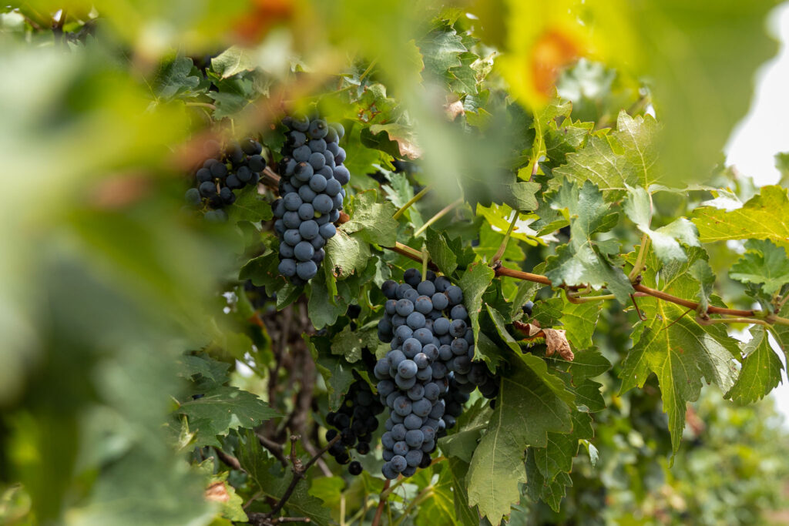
Please tell me the depth of the grape bunch seen at (422, 367) as seen from the camera. Round it. Reply in plain English. Roughly 66 cm from the viewpoint.
please estimate depth for the leaf stem seen at (505, 239)
Round it. Reply in plain English. 71 cm or so.
Camera-to-green grape leaf seen at (676, 344) range? Round it. Reply in plain English. About 70 cm from the camera.
is the vine stem seen at (299, 473) further away than 200 cm from cam
Answer yes or no. no
From where this photo was taken, how far away is point (52, 450)? Round it. Reply in plain English. Close to 35 cm.
Find out if point (632, 369) is farther than 57 cm from the camera
Answer yes or no. yes
Report the depth value at point (366, 206). Round it. Reply in plain English. 71 cm.
From where this photo was taken, how far away is point (354, 226)? Round it. Reply in plain English. The camera is 70 cm from point (354, 226).
